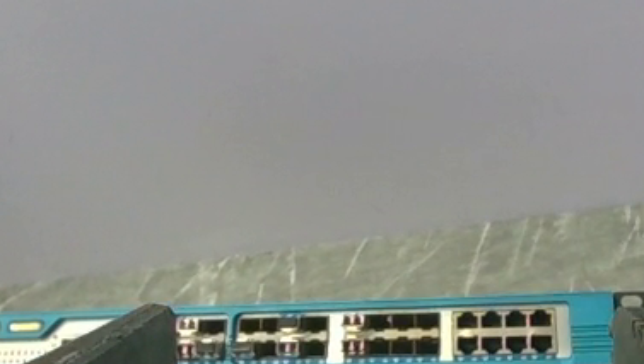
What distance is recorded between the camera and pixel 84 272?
39.95 inches

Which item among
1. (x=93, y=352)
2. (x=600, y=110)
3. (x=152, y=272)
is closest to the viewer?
(x=93, y=352)

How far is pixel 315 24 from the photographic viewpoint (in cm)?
72.8

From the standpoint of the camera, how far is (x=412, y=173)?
83.0 cm

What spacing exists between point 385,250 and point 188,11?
0.34 m

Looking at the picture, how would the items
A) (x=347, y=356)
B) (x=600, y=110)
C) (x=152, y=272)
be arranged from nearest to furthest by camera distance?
(x=347, y=356) < (x=600, y=110) < (x=152, y=272)

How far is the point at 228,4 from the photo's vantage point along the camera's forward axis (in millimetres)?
728

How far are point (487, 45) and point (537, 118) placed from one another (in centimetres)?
10.2

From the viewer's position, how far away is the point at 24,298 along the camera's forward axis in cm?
101.2

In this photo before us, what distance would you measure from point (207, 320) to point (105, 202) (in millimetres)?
496

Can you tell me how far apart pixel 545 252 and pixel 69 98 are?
1.771 ft

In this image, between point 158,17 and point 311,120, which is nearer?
point 158,17

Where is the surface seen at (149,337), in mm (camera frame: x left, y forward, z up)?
(31, 139, -29)

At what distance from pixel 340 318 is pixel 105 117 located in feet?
1.60

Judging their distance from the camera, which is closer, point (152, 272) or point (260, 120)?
point (260, 120)

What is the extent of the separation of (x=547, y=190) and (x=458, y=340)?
1.458ft

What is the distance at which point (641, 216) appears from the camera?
0.80 metres

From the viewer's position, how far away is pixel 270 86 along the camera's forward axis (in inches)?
30.76

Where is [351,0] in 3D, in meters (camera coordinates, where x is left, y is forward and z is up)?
(-0.029, 0.705, 0.168)

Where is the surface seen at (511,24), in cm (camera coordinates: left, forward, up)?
(-18.0, 69.4, 14.8)

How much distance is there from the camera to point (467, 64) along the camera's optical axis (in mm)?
730

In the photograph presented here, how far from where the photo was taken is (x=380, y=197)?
33.88 inches

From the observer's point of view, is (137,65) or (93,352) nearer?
(93,352)
